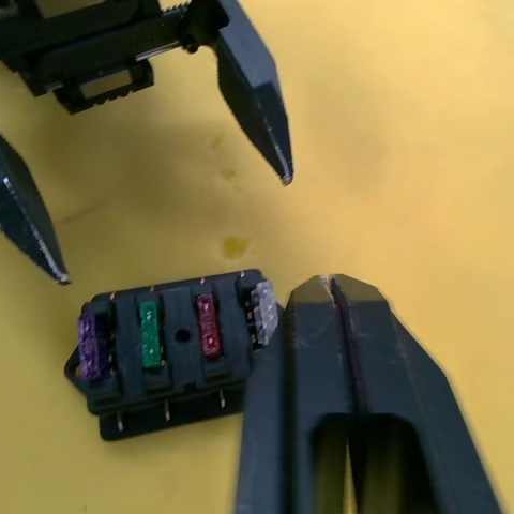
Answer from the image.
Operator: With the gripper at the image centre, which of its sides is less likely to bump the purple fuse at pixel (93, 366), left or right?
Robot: Right.
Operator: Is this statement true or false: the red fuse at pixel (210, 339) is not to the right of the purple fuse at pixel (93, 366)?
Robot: False.
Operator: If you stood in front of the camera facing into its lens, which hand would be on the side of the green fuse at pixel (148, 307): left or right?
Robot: Right.
